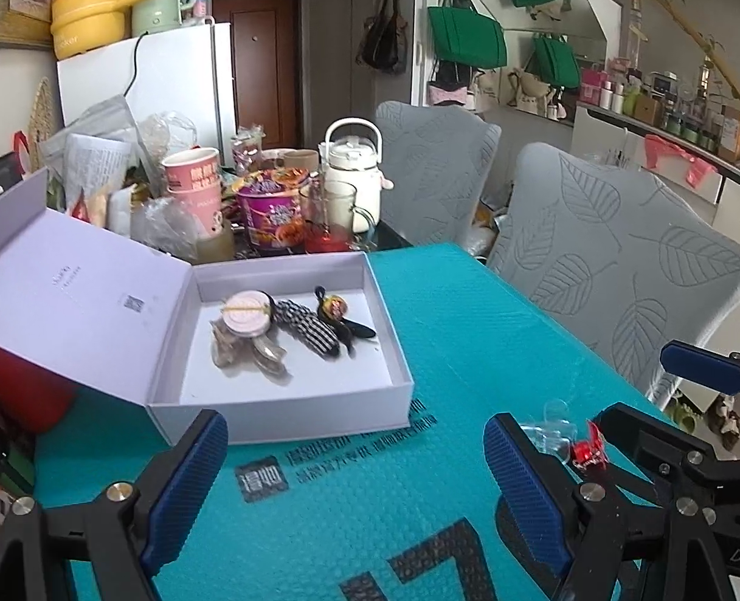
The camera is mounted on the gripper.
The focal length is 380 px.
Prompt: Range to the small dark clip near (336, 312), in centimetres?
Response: 39.1

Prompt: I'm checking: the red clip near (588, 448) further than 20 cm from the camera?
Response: Yes

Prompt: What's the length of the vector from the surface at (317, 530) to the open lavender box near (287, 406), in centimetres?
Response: 10.0

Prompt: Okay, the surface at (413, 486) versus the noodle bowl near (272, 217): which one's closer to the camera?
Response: surface at (413, 486)

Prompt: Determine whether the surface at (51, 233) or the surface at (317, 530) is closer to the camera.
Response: surface at (317, 530)

